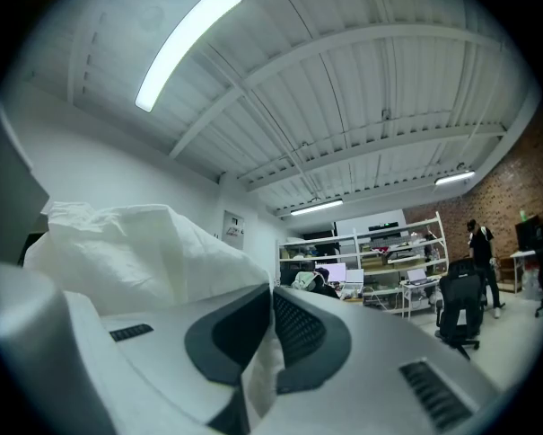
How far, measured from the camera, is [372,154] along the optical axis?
62.37 inches

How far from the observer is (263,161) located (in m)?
2.118

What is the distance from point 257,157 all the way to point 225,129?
65.6 centimetres

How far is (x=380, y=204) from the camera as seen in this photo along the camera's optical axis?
2.865m

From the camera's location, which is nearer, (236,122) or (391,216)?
(236,122)

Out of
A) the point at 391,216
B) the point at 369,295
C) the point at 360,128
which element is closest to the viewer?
the point at 360,128

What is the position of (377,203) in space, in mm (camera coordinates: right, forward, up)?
(2689, 2905, 363)

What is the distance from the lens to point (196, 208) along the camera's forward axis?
1872mm

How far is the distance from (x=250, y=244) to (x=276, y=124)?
78.07 inches

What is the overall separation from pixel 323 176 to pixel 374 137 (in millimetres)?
1135

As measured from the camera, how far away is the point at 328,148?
1809 mm

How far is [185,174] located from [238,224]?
3.860ft

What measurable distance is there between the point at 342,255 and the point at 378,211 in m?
1.578

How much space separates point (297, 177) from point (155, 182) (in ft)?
7.003

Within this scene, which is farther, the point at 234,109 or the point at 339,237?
the point at 339,237

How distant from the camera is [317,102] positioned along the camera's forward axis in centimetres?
116.4

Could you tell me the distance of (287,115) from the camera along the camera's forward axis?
135.6cm

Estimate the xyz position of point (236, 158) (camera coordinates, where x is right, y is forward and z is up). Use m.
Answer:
(-0.561, 2.029, 0.949)

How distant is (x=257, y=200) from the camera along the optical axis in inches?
115.20

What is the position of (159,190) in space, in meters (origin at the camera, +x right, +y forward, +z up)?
(-1.466, 1.439, 0.366)

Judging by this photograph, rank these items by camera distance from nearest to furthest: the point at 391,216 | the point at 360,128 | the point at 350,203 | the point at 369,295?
the point at 360,128 → the point at 369,295 → the point at 350,203 → the point at 391,216

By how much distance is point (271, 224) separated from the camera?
144.42 inches

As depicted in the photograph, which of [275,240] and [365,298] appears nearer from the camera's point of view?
[365,298]
